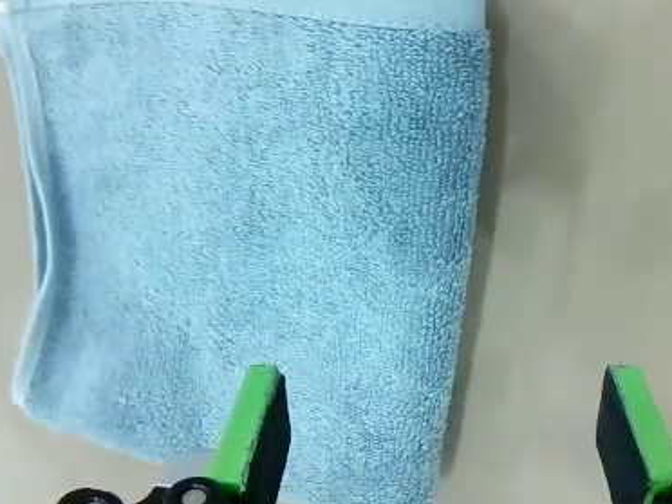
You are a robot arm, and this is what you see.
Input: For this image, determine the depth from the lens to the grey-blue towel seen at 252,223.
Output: 199 mm
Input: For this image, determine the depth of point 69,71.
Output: 206 mm
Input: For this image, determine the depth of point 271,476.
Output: 122 mm
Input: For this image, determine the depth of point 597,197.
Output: 169 mm
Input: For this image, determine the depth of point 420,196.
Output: 169 mm
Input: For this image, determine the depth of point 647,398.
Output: 113 mm
